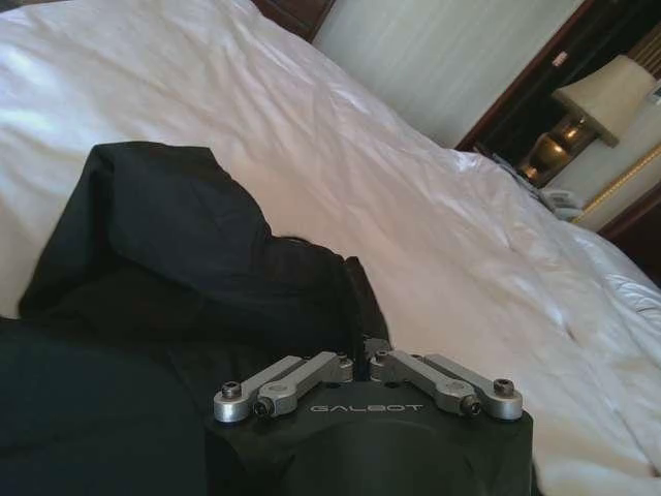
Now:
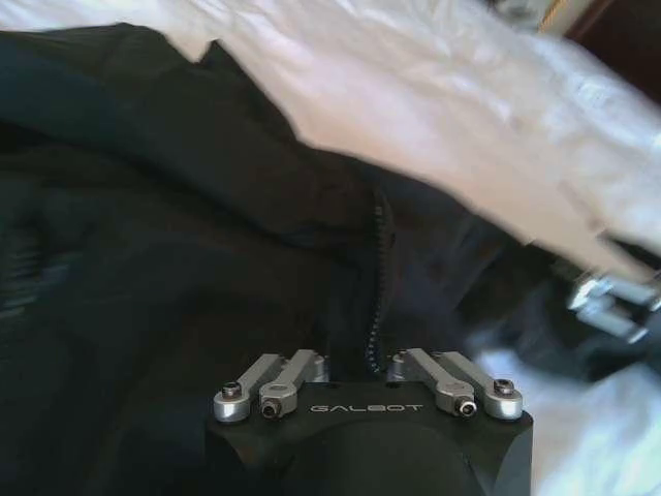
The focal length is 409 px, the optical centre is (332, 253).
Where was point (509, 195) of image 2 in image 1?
[572, 427]
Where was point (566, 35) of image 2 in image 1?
[599, 232]
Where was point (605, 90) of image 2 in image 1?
[643, 295]
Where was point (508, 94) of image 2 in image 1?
[561, 298]
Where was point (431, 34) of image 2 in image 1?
[490, 222]
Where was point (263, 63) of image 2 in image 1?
[365, 259]
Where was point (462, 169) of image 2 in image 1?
[528, 391]
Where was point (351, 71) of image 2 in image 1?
[434, 271]
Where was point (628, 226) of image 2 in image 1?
out of view
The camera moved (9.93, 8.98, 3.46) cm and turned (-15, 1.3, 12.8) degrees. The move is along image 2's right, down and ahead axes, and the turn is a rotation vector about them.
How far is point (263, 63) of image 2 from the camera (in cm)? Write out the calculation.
Same point in image 1: (365, 259)
Lens distortion: small
With the camera's turn undone = (365, 259) rotated by (15, -1.3, -12.8) degrees = (345, 144)
Disparity in x = 345 - 263 = 82 px
Pixels from centre = 345 - 332 = 13 px
Depth = (focal length * move right - pixels from centre * move ahead) / disparity = (409 * 9.93 - 13 * 3.46) / 82 = (4061.37 - 44.98) / 82 = 4016.39 / 82 = 49.0 cm
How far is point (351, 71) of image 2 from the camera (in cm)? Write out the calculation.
Same point in image 1: (434, 271)
Lens distortion: small
With the camera's turn undone = (434, 271) rotated by (15, -1.3, -12.8) degrees = (416, 141)
Disparity in y = 141 - 71 = 70 px
Pixels from centre = 141 - 253 = -112 px
Depth = (focal length * move down - pixels from centre * move ahead) / disparity = (409 * 8.98 - (-112) * 3.46) / 70 = (3672.82 - (-387.52)) / 70 = 4060.34 / 70 = 58.0 cm
